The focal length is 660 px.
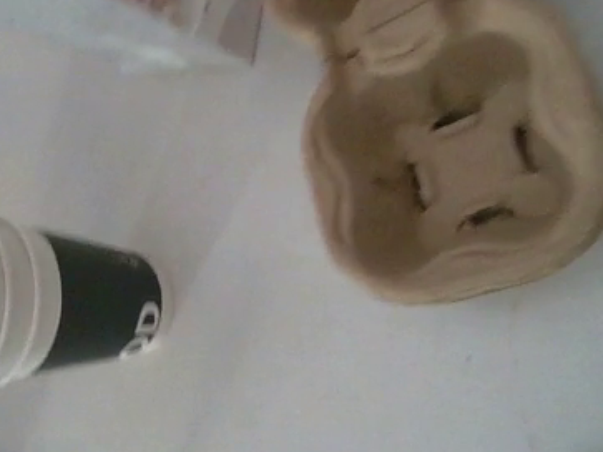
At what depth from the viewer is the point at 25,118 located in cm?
49.3

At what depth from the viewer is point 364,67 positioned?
0.27 m

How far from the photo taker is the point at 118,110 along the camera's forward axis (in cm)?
43.5

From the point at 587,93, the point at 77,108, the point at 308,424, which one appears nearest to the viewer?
the point at 587,93

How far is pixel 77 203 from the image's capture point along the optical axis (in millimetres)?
449

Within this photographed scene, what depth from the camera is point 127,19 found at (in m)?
0.31

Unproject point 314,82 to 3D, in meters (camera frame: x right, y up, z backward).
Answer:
(0.006, 0.075, -0.353)

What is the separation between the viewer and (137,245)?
16.24 inches

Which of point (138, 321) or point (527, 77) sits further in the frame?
point (138, 321)

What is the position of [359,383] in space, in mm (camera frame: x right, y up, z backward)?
(28, -77, -320)

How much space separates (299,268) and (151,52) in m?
0.15

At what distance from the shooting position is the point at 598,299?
0.27m

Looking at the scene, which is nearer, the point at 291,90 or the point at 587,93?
the point at 587,93

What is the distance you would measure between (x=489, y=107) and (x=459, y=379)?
117 mm

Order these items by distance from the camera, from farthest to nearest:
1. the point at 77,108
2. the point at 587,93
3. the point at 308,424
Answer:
1. the point at 77,108
2. the point at 308,424
3. the point at 587,93

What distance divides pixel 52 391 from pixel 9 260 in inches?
7.47

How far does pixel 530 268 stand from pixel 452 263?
26 mm

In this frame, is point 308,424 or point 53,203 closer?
point 308,424

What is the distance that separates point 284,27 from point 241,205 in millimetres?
114

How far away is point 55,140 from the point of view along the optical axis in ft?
1.54

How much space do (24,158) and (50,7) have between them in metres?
0.21

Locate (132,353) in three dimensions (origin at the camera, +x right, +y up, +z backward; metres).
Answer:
(-0.104, -0.078, -0.389)

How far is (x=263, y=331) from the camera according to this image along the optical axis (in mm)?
353
